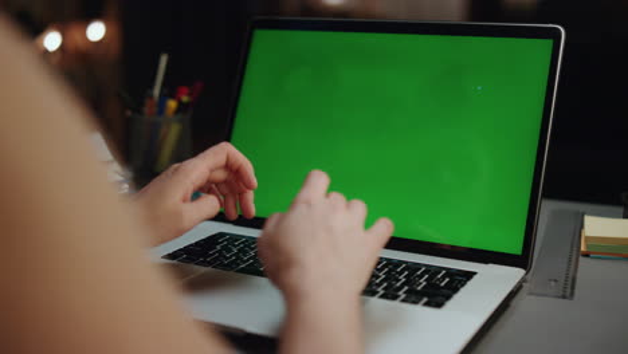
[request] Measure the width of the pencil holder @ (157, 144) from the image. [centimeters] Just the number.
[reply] 8.1
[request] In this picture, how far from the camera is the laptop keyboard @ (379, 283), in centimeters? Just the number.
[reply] 85.2
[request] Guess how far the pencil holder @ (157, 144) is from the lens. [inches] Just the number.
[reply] 48.8
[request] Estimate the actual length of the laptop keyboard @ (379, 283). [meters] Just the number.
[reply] 0.266
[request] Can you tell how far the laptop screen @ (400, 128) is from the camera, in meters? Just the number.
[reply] 0.981
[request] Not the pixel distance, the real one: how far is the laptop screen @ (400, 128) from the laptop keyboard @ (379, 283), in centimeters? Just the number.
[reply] 19.4
